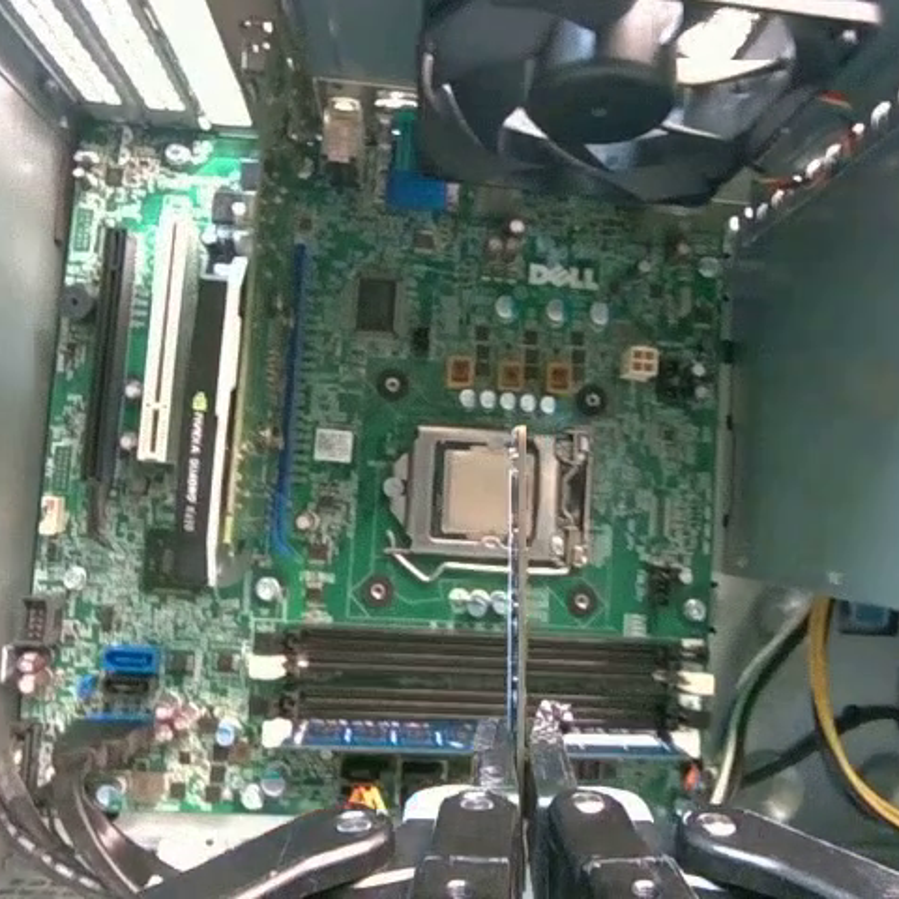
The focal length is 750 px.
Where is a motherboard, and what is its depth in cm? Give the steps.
Location: (313, 332)
Edge pixels: (48, 433), (714, 456)
Span in pixels = sqrt((714 - 48)^2 + (456 - 433)^2) = 666 px
Physical span ≈ 24.5 cm
Distance = focal length * physical span / span in pixels = 750 * 24.5 / 666 = 27.6 cm
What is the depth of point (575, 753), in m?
0.246
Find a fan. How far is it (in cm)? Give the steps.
Location: (626, 102)
Edge pixels: (420, 102), (804, 102)
Span in pixels = 804 - 420 = 384 px
Physical span ≈ 9.6 cm
Distance = focal length * physical span / span in pixels = 750 * 9.6 / 384 = 18.8 cm
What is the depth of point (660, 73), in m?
0.174
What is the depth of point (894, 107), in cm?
20.3
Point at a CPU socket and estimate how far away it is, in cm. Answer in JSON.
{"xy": [446, 491], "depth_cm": 27.0}
